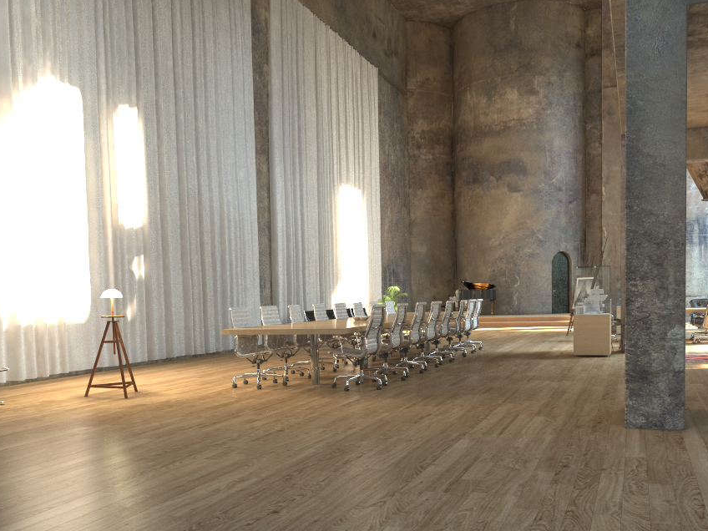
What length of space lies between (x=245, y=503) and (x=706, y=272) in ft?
80.4

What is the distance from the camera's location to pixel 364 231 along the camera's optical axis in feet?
77.1

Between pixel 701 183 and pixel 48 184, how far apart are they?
17.5 m

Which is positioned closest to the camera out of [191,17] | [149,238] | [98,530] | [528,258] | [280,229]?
[98,530]

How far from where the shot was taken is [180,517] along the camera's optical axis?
3.68 m

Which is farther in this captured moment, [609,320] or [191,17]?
[191,17]

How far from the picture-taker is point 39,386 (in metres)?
10.1

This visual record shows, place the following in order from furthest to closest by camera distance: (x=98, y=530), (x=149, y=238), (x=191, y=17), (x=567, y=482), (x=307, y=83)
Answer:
(x=307, y=83) > (x=191, y=17) > (x=149, y=238) > (x=567, y=482) > (x=98, y=530)

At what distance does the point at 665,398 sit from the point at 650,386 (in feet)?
0.49

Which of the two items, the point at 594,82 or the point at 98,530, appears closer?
the point at 98,530

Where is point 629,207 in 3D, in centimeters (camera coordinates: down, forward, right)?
(-45, 588, 219)

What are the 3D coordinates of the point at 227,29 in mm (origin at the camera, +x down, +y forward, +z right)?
(-4910, 16124, -2652)

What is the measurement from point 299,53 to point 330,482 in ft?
54.3

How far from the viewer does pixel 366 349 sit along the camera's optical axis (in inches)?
339

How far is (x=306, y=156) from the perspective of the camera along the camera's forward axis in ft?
64.3

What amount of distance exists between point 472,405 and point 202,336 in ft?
27.4

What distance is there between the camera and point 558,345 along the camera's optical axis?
1536 cm

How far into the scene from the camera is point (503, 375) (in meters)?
9.90

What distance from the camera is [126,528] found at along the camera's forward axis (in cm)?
350

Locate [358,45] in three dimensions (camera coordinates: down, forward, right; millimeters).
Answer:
(-6888, 24130, 153)

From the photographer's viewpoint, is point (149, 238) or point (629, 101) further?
point (149, 238)

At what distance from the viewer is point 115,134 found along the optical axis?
12.5 m

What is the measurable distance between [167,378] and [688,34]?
782 cm
